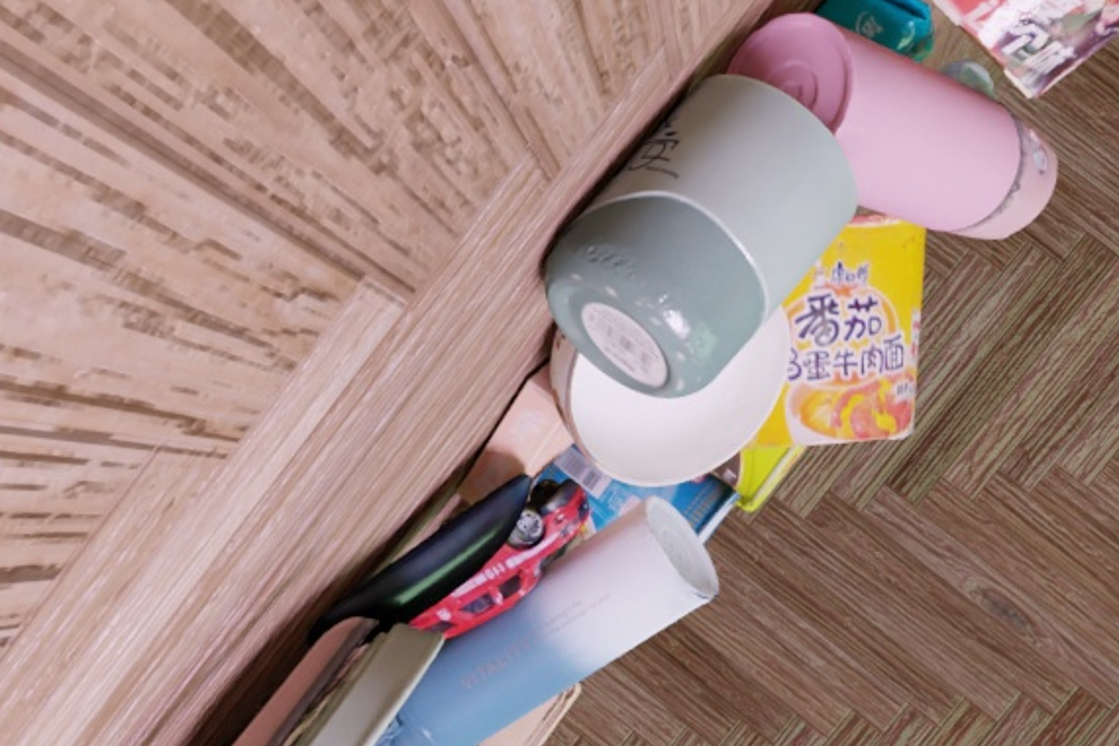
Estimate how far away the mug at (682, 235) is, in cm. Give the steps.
Edge pixels: (808, 108), (588, 361)
Real span parallel to the image plane: about 13.3 cm
Span in pixels = sqrt((808 - 588)^2 + (361 - 108)^2) = 335 px
Focal length: about 1800 px
Distance from the camera = focal length * real span / span in pixels = 1800 * 13.3 / 335 = 71.5 cm
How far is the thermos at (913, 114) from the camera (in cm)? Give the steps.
Edge pixels: (730, 59), (1047, 205)
Real span parallel to the image plane: about 15.5 cm
Span in pixels = sqrt((1047 - 730)^2 + (205 - 59)^2) = 349 px
Distance from the camera = focal length * real span / span in pixels = 1800 * 15.5 / 349 = 79.9 cm
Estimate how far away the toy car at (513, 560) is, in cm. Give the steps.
Edge pixels: (569, 479), (449, 637)
Real span parallel to the image plane: about 10.4 cm
Span in pixels = sqrt((569 - 449)^2 + (637 - 479)^2) = 198 px
Distance from the camera = focal length * real span / span in pixels = 1800 * 10.4 / 198 = 94.5 cm
